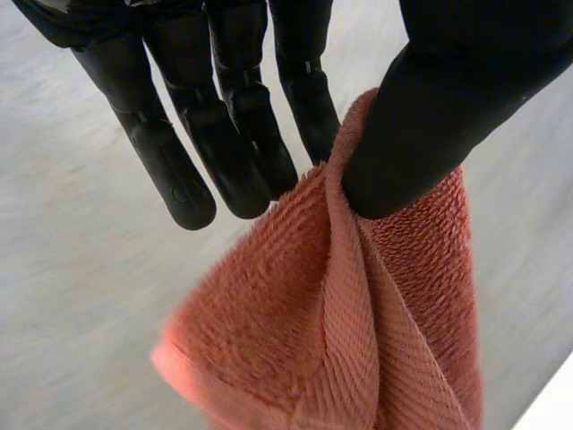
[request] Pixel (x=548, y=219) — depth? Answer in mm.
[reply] 621 mm
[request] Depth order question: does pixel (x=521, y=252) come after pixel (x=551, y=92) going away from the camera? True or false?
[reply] false
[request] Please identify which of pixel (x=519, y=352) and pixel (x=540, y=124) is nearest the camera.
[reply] pixel (x=519, y=352)
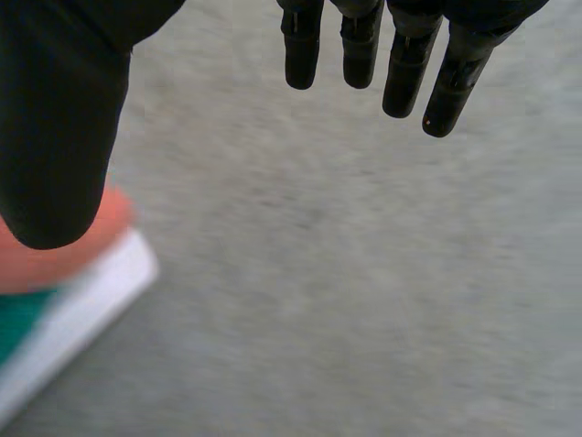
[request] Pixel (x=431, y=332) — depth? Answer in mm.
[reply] 654 mm
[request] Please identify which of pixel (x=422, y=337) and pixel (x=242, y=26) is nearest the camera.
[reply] pixel (x=242, y=26)
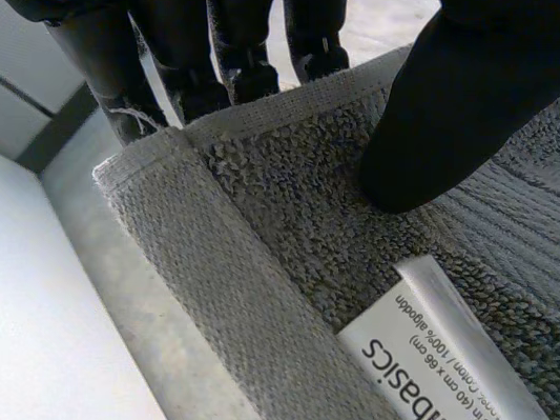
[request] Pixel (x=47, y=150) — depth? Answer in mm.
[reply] 2280 mm
